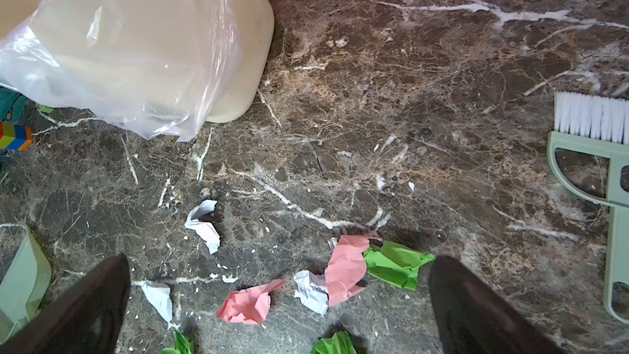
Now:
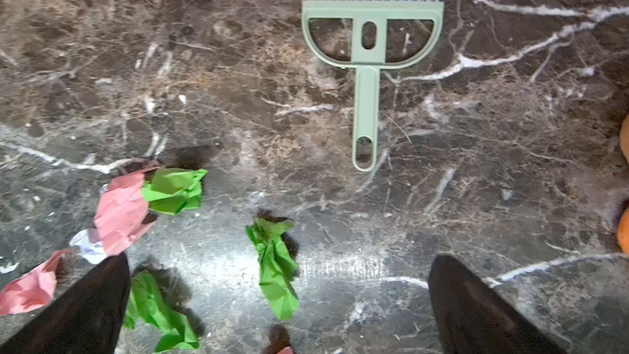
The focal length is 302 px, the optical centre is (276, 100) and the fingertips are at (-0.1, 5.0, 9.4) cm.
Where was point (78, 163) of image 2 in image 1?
[307, 212]
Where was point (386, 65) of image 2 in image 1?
out of view
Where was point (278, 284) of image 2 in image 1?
out of view
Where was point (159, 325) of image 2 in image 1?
out of view
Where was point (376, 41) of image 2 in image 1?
out of view
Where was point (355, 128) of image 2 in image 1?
[610, 270]
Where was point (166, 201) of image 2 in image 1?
[393, 272]
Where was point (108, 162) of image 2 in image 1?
[333, 219]
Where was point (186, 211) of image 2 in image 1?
[403, 289]
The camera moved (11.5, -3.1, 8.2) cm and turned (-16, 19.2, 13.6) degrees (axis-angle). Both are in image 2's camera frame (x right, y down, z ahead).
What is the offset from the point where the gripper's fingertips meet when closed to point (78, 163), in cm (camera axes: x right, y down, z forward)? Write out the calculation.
Same point in image 1: (307, 212)
Lens distortion: small
Without the rotation = (307, 212) rotated by (16, -19.2, -13.6) degrees = (221, 126)
Disparity in x = 221 − 78 = 143 px
Pixels from centre = 221 − 276 = -55 px
Depth = (focal length × move right − pixels from centre × move ahead) ÷ disparity = (302 × 11.5 − (-55) × 8.2) ÷ 143 = (3473 − (-451)) ÷ 143 = 3924 ÷ 143 = 27.4 cm
Right of the camera ≈ -18.0 cm
Down from the camera ≈ 5.4 cm
From the fingertips = (right, down, depth) − fingertips = (-18.0, 5.4, 27.4) − (-0.1, 5.0, 9.4) = (-17.9, 0.4, 18.0) cm
Is that point where the fingertips would close? no
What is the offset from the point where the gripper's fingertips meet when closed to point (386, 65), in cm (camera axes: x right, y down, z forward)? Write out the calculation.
Same point in image 1: out of view, so can't triangulate
Estimated depth ≈ 23.8 cm
Right of the camera ≈ 8.6 cm
Down from the camera ≈ -2.6 cm
From the fingertips = (right, down, depth) − fingertips = (8.6, -2.6, 23.8) − (-0.1, 5.0, 9.4) = (8.7, -7.6, 14.4) cm
Is that point where the fingertips would close? no
